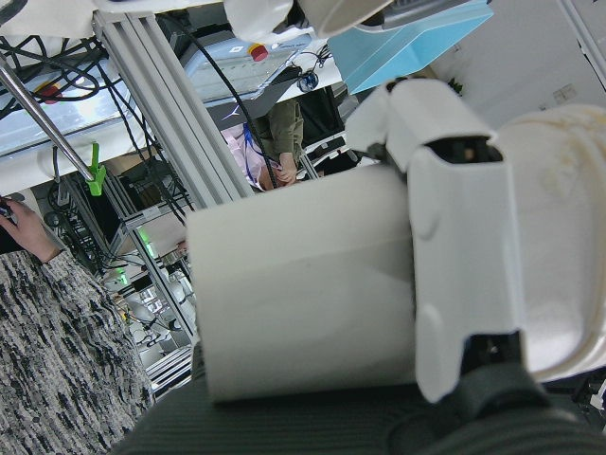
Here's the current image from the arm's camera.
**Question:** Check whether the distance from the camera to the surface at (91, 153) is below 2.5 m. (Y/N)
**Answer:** Y

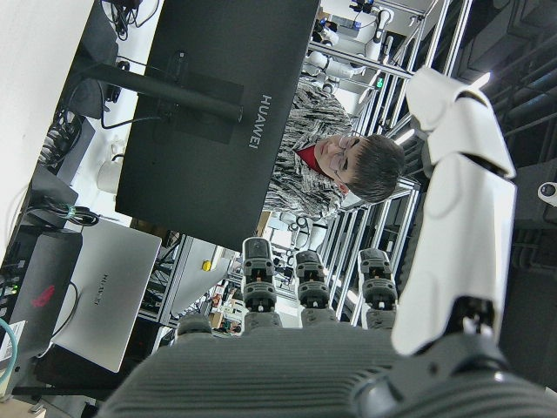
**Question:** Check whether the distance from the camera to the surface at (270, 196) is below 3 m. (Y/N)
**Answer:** Y

